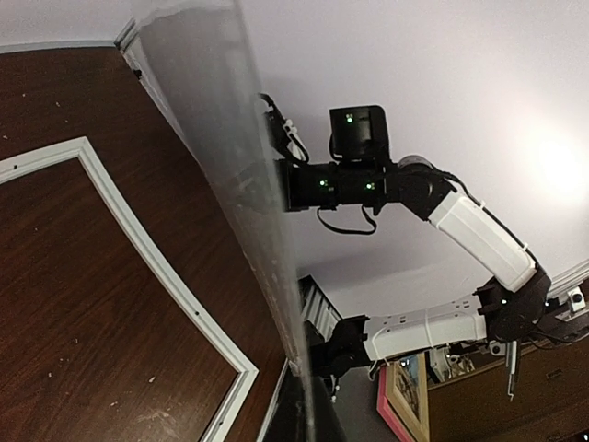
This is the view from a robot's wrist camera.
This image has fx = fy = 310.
depth difference (the spot at 227,260 farther than the spot at 281,424)	46 centimeters.
camera depth of the spot at 350,193	37 centimeters.
range to the spot at 174,351	36 centimeters.
measured depth of the spot at 386,410	66 centimeters.
Distance (the spot at 386,410, the spot at 227,260)	54 centimeters.
the spot at 311,40 distance from lens	49 centimeters.
depth reading for the spot at 318,87	53 centimeters.
